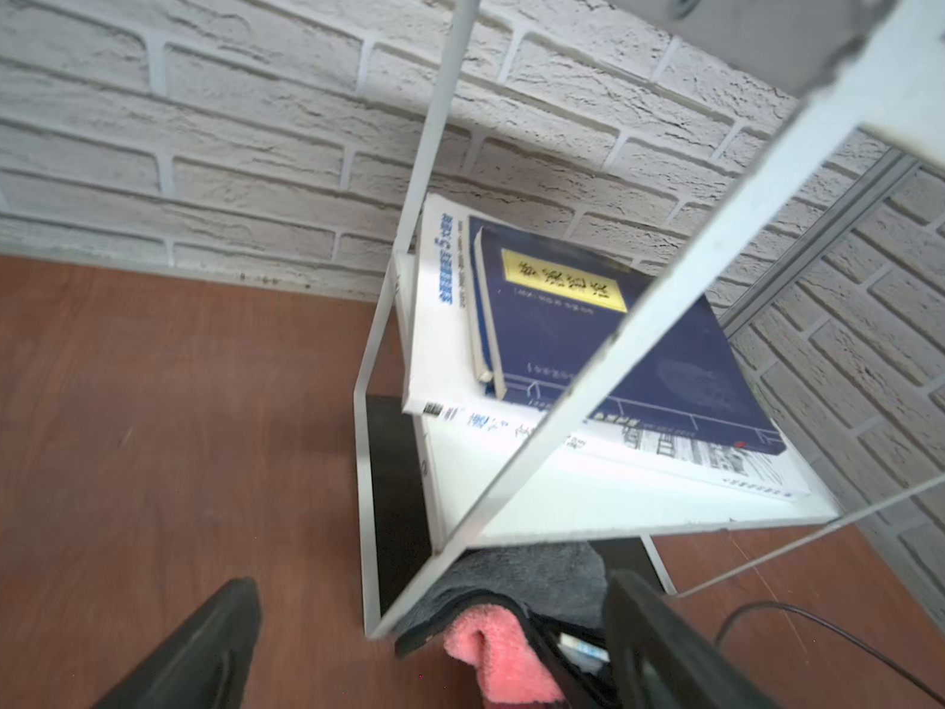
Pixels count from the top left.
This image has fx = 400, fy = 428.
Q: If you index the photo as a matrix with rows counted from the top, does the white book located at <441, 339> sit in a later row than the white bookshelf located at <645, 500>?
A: no
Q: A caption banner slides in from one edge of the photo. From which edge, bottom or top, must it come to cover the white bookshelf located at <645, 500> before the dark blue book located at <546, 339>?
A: bottom
